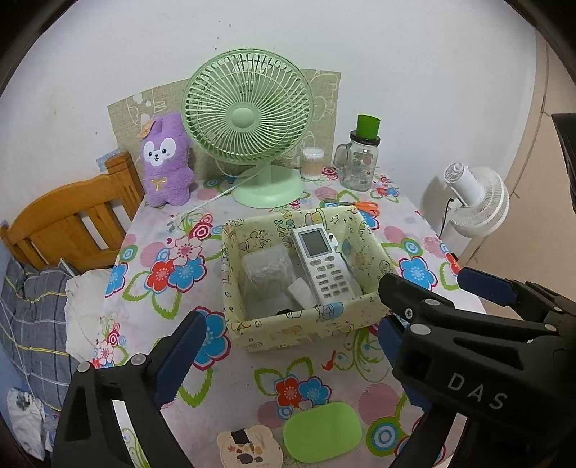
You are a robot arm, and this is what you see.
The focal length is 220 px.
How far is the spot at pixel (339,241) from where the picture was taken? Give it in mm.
356 mm
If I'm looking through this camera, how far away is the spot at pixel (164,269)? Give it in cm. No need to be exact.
36 cm
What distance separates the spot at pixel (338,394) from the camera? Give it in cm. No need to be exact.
23 cm
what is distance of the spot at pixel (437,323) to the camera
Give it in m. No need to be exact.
0.07 m
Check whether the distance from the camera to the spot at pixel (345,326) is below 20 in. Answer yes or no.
yes
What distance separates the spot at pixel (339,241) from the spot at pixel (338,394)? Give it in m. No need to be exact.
0.23 m
